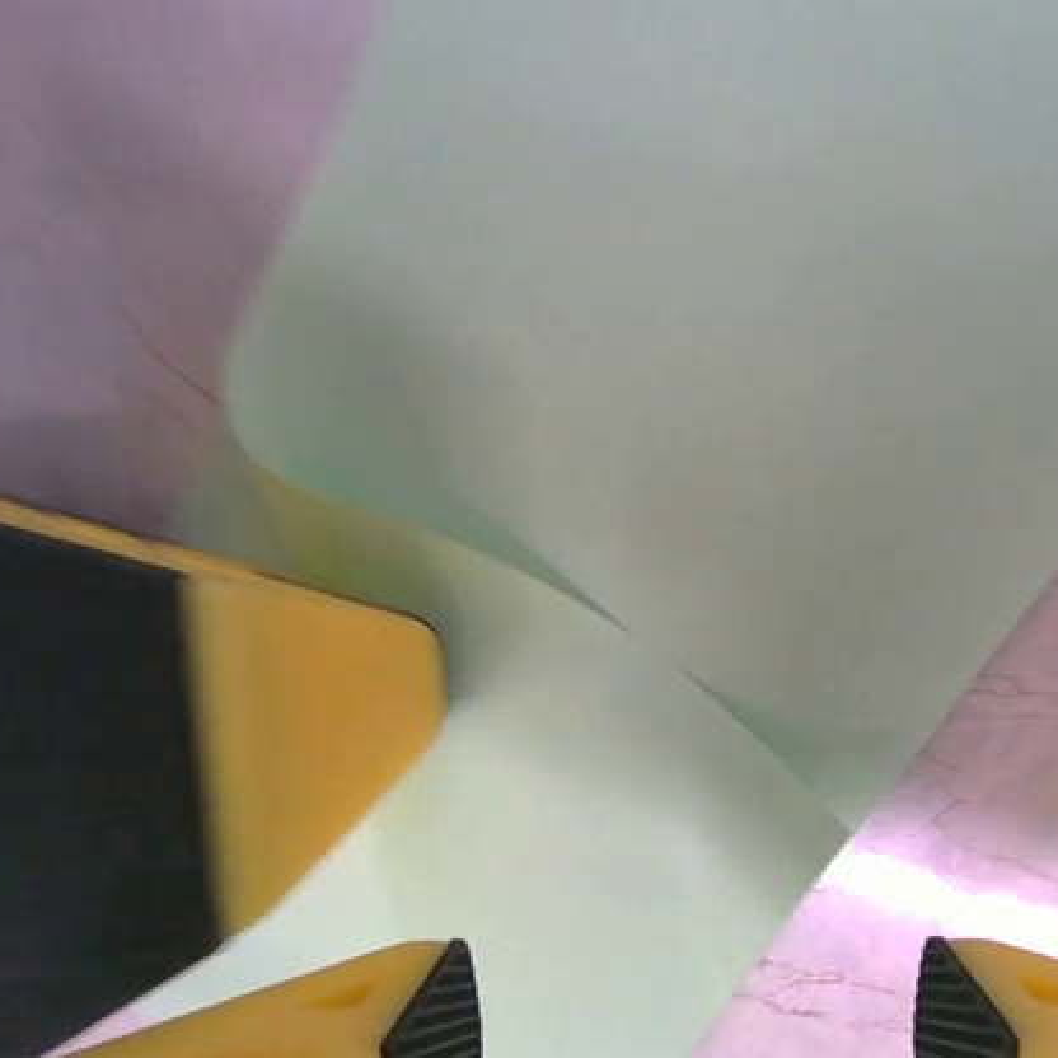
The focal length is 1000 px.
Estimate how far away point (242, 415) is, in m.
0.129
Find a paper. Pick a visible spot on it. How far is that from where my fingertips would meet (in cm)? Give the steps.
Where the fingertips would meet: at (695, 990), depth ≈ 9.3 cm
Paper: at (746, 329), depth ≈ 11.2 cm
Forward = object depth − fingertip depth = 11.2 − 9.3 = 1.9 cm
Right of the fingertips ≈ 0.6 cm
Down from the fingertips ≈ -6.7 cm
Distance = √(forward² + right² + down²) = √(1.9² + 0.6² + (-6.7)²) = 7.0 cm
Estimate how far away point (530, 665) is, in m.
0.128
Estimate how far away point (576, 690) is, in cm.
12.7
